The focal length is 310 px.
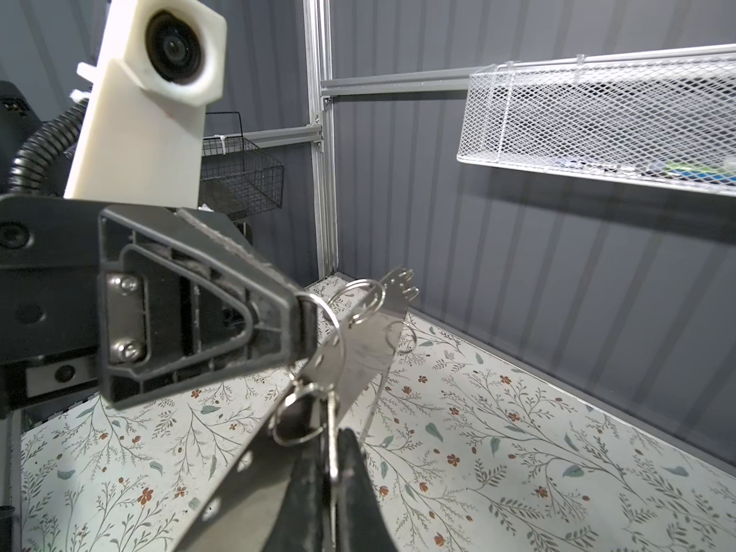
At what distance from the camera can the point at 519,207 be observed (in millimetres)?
570

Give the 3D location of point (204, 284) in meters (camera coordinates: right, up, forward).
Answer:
(-0.047, -0.002, 0.083)

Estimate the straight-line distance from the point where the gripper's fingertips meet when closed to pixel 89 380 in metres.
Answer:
0.093

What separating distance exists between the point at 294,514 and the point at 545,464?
52.1 cm

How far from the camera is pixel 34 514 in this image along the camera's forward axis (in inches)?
14.14

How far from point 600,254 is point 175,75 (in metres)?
0.592

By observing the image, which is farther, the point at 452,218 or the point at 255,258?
the point at 452,218

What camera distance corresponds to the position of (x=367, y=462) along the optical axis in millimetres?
452

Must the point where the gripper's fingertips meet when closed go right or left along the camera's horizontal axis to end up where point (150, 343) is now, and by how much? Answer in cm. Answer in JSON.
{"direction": "left", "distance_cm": 6.1}

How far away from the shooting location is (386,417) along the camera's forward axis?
0.517m

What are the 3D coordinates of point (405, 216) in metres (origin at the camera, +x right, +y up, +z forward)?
(0.080, 0.132, 0.740)

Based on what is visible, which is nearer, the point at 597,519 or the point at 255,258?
the point at 255,258

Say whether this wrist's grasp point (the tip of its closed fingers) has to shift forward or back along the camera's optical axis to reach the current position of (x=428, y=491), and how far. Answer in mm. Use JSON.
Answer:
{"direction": "forward", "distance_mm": 333}

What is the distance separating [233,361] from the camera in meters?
0.083

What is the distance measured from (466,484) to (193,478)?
37.6 cm

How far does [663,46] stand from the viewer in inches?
15.88

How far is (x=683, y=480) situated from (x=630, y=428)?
0.072 meters

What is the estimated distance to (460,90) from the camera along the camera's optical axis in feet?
1.850

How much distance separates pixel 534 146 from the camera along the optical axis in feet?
1.371

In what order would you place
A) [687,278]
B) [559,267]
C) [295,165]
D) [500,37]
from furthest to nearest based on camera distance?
[295,165]
[559,267]
[500,37]
[687,278]

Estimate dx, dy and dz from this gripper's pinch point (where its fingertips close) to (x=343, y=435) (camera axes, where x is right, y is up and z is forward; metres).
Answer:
(0.005, 0.006, -0.006)

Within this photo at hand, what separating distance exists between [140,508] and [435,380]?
18.91 inches

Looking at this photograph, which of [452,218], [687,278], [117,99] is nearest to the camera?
[117,99]

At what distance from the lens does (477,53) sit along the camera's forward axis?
52.6 cm

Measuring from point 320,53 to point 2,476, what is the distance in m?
0.927

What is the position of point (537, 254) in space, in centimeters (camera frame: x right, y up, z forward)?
(28.9, 3.6, 57.7)

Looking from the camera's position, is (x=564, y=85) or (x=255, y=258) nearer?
(x=255, y=258)
